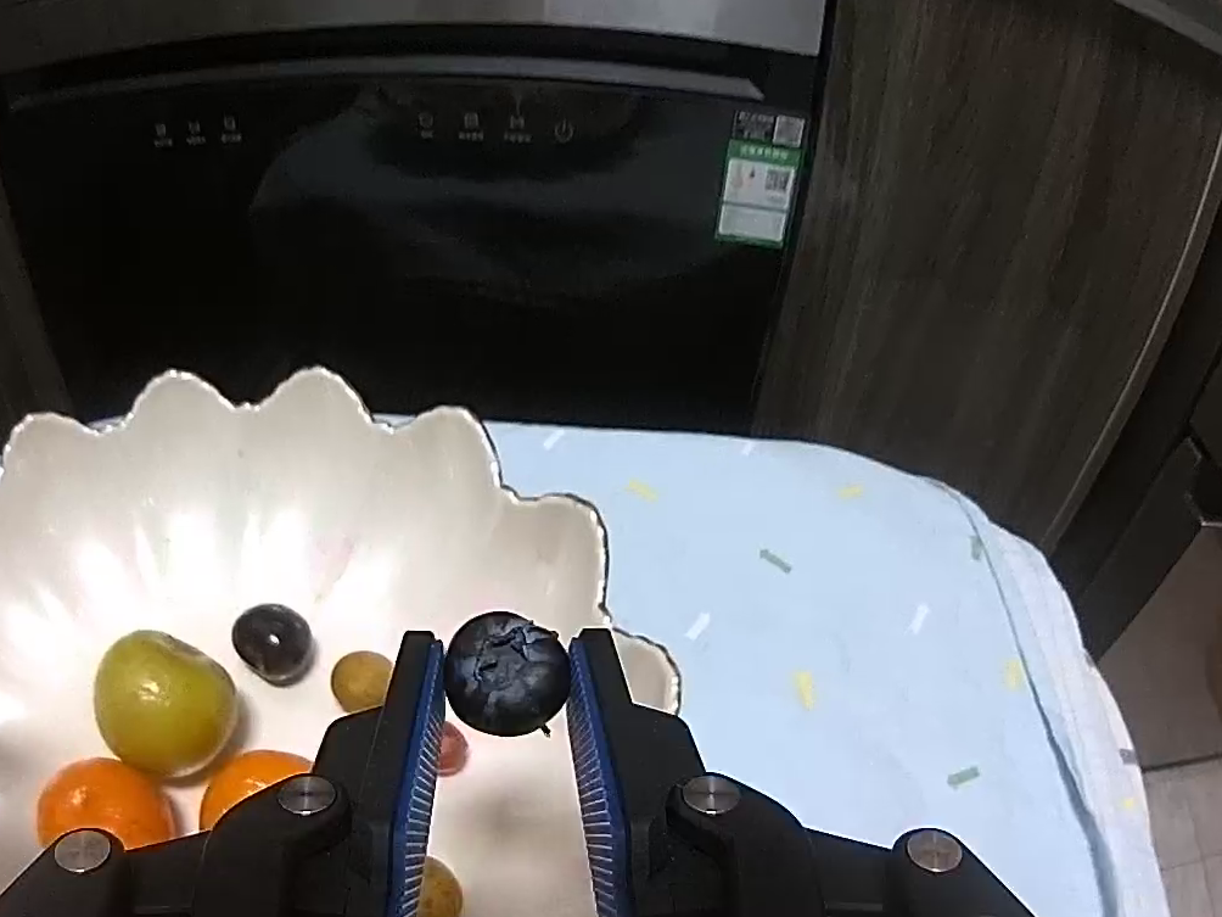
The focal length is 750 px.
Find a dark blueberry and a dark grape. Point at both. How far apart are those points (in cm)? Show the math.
Dark blueberry: at (506, 674), depth ≈ 11.4 cm
Dark grape: at (272, 643), depth ≈ 24.1 cm
Difference across the image ≈ 8.5 cm
Depth difference = 24.1 - 11.4 = 12.7 cm
Straight-line distance = √(difference across the image² + depth difference²) = √(8.5² + 12.7²) = 15.3 cm
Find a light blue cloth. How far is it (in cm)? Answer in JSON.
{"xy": [835, 610], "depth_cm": 27.8}
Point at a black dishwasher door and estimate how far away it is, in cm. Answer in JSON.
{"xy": [397, 221], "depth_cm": 46.6}
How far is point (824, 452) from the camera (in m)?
0.350
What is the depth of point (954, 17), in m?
0.315
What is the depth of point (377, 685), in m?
0.232
